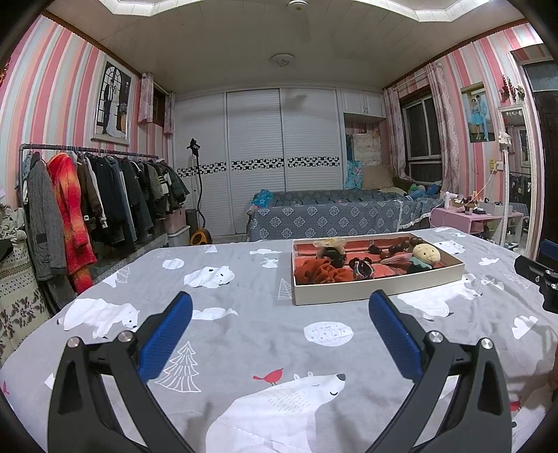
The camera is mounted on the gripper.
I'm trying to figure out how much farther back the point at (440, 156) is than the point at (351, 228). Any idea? 0.63 meters
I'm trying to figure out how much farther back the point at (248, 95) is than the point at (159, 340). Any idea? 3.15 meters
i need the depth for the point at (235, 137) 3.39 meters
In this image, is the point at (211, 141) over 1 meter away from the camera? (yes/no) yes
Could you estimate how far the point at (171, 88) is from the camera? 2.79 meters
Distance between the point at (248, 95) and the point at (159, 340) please 3.98 meters
